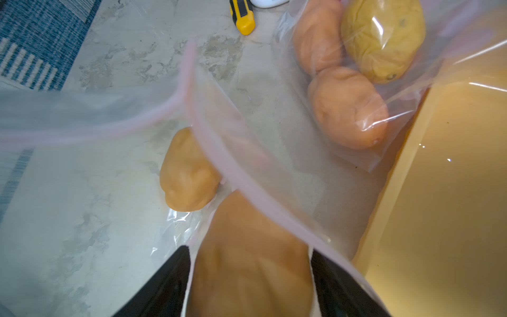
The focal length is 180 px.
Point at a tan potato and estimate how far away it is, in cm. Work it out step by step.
Pixel: (349, 107)
Opposite edges: (327, 68), (370, 146)
Size in pixels = √((370 - 327)² + (146 - 68)²) = 89 px
Real size ≈ 8.7 cm
Distance from the camera = focal length × real size / size in pixels = 180 × 8.7 / 89 = 17.6 cm
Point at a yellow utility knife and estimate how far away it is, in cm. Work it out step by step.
Pixel: (242, 12)
Opposite edges: (232, 18), (253, 15)
Size in pixels = √((253 - 232)² + (18 - 15)²) = 21 px
Real size ≈ 3.6 cm
Distance from the camera = focal length × real size / size in pixels = 180 × 3.6 / 21 = 30.9 cm
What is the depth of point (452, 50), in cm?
13.8
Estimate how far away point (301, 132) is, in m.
0.23
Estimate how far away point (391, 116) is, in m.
0.15
